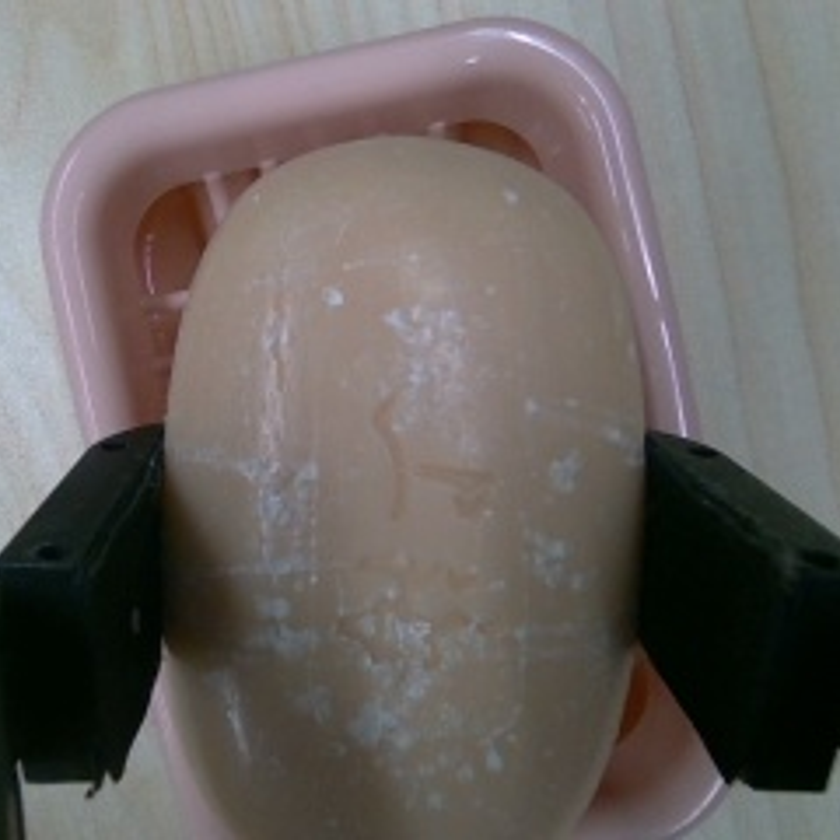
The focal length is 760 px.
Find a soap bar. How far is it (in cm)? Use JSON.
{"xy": [400, 498], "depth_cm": 7.3}
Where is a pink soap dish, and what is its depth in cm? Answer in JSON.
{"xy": [495, 85], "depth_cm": 10.5}
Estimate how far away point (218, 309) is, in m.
0.078
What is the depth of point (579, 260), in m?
0.079
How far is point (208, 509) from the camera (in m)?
0.078
